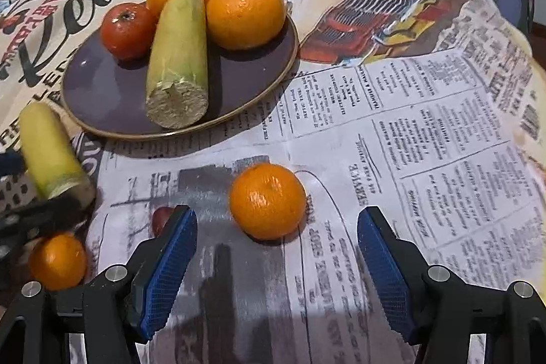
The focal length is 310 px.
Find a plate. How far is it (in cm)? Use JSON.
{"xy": [102, 91], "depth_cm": 21.5}
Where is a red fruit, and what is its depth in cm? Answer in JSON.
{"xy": [129, 25], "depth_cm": 21.1}
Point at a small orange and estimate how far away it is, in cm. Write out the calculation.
Location: (265, 197)
Opposite edges: (250, 166), (284, 235)
Span in pixels = √((284 - 250)² + (235 - 166)²) = 77 px
Physical span ≈ 3.7 cm
Distance from the camera = focal length · physical span / span in pixels = 310 · 3.7 / 77 = 14.9 cm
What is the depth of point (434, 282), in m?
0.067
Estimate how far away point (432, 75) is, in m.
0.205
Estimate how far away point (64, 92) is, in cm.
19.6
